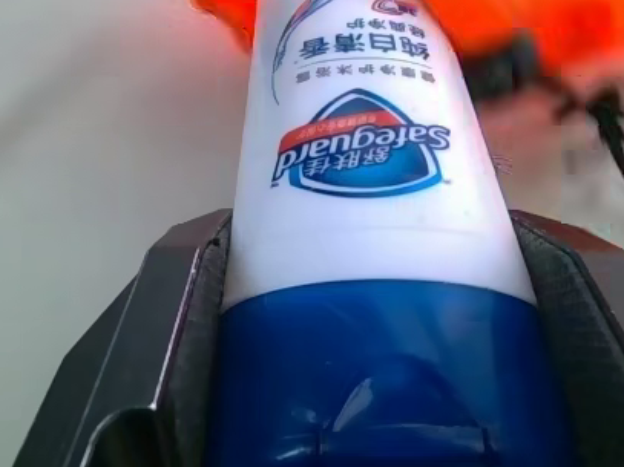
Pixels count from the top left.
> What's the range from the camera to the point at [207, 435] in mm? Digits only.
69
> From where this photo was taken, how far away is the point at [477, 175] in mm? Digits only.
89
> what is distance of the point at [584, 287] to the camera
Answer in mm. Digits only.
69
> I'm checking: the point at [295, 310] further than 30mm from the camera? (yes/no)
Yes.
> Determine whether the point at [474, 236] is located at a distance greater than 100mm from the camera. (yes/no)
No.
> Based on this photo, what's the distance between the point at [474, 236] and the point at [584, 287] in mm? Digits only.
15
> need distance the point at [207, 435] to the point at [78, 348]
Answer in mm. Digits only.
17
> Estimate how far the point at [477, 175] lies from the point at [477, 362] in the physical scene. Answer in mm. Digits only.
32
